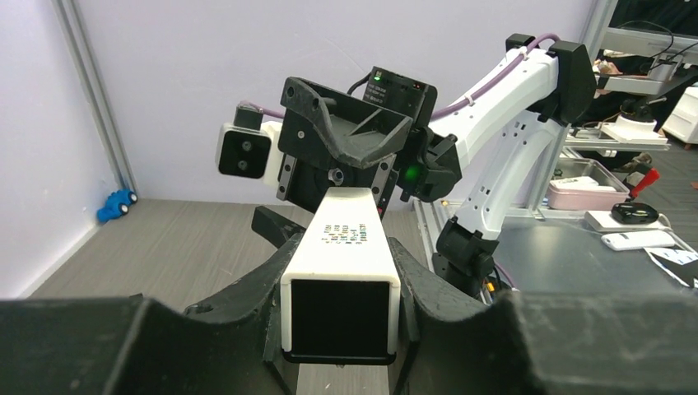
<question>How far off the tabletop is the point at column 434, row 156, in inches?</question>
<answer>approximately 12.7 in</answer>
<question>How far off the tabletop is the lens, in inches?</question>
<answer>approximately 19.0 in</answer>
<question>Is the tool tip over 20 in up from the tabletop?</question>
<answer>no</answer>
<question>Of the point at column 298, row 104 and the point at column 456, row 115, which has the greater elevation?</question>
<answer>the point at column 298, row 104</answer>
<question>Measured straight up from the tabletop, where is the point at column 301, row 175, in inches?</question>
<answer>approximately 13.3 in</answer>
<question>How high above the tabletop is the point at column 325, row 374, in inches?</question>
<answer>approximately 0.0 in</answer>
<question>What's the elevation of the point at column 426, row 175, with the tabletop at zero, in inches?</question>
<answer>approximately 12.3 in</answer>
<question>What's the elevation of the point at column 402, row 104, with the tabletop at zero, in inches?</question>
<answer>approximately 15.2 in</answer>
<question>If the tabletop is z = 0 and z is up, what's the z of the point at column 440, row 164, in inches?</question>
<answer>approximately 12.4 in</answer>
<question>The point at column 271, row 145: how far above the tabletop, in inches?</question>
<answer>approximately 13.9 in</answer>
